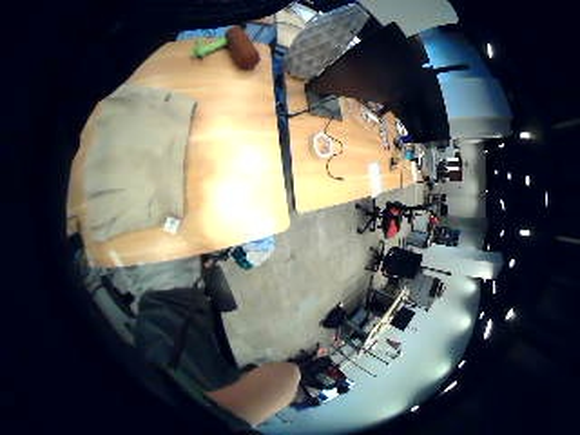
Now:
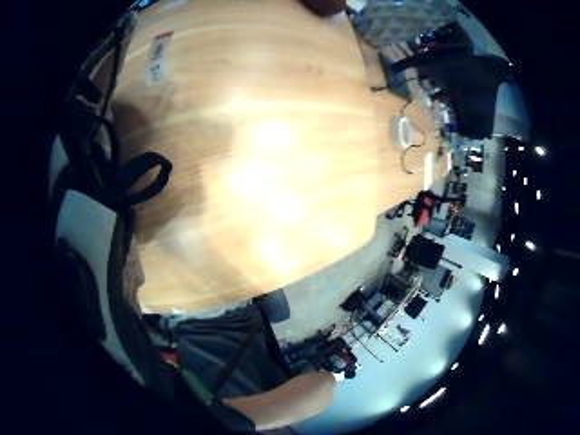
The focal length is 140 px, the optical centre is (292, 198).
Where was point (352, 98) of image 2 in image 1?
[256, 127]
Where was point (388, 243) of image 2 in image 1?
[365, 258]
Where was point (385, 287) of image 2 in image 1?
[369, 303]
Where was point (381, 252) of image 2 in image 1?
[358, 267]
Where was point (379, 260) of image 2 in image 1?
[357, 275]
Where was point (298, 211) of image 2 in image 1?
[215, 193]
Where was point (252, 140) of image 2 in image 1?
[192, 156]
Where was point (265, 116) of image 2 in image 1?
[199, 144]
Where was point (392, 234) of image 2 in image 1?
[367, 249]
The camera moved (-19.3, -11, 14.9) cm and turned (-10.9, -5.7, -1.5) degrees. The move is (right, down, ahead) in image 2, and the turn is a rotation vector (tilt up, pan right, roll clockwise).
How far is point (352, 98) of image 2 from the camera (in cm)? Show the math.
In image 1: (256, 127)
Lens distortion: too large to triangulate
Depth by eye ≈ 23.2 cm
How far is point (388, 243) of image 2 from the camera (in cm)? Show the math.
In image 1: (365, 258)
Lens distortion: too large to triangulate
Depth by eye ≈ 204.4 cm
